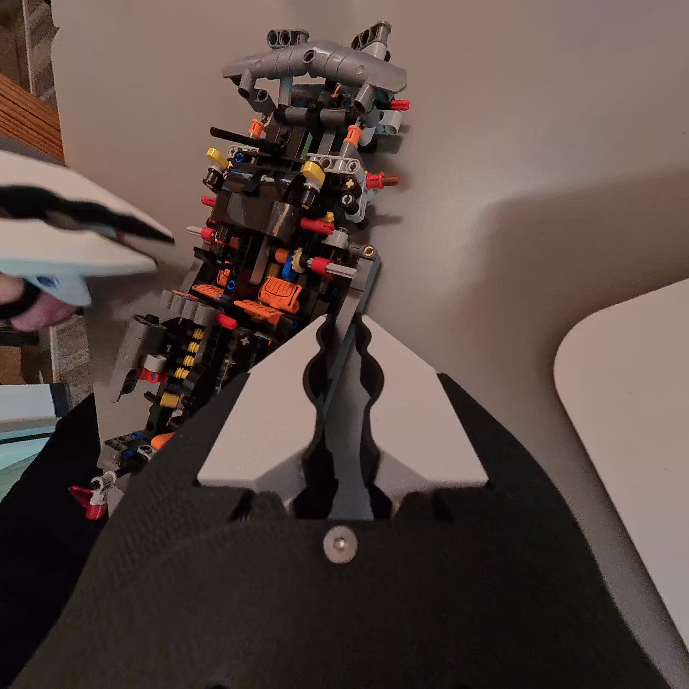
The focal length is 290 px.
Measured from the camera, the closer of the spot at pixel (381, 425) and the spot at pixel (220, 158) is the spot at pixel (381, 425).
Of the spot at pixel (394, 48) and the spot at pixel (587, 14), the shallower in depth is the spot at pixel (587, 14).
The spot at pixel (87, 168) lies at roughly 266 mm from the camera.
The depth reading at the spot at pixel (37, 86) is 1861 mm.
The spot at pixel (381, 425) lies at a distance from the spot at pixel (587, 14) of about 218 mm.
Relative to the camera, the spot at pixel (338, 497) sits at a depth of 157 mm.
